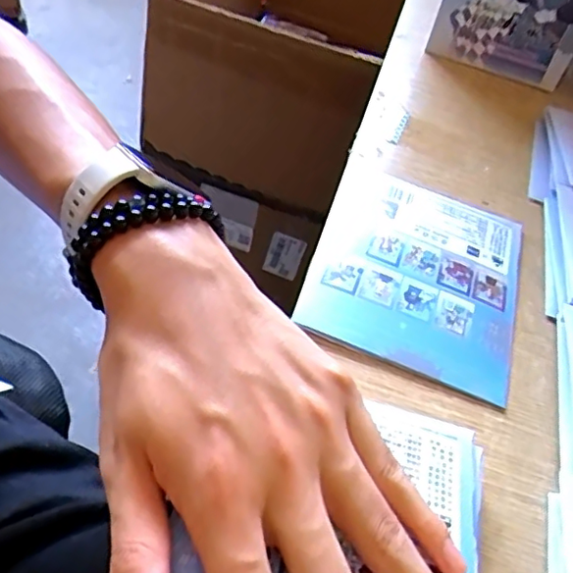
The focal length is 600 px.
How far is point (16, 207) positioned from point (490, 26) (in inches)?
42.45

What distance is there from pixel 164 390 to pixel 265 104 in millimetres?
515

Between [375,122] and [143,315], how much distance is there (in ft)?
0.905

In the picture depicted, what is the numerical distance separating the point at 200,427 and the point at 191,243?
0.077 m

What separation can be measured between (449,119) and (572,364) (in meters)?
0.228

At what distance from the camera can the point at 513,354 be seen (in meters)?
0.300

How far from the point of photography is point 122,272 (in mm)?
225

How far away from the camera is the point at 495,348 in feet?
0.980

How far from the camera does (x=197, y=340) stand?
211 mm

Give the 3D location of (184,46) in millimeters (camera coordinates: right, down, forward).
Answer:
(-105, -247, 615)

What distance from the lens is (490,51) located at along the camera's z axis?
495 mm

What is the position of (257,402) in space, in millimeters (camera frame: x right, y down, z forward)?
(-10, 40, 204)

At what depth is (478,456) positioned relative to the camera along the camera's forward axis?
0.789 feet

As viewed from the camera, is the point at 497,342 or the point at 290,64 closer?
the point at 497,342

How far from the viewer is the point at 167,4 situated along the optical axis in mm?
582

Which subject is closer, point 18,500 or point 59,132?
point 59,132

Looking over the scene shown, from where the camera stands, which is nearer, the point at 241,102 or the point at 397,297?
the point at 397,297

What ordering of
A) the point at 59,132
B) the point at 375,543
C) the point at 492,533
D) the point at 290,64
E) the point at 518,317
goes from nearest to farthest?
1. the point at 375,543
2. the point at 492,533
3. the point at 59,132
4. the point at 518,317
5. the point at 290,64

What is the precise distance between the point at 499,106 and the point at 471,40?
0.064m

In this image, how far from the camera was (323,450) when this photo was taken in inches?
8.06

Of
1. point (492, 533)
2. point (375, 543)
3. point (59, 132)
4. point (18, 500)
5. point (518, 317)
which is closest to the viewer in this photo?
point (375, 543)

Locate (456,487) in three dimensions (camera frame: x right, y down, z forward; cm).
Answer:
(6.5, 7.7, 22.9)

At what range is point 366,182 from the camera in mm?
378
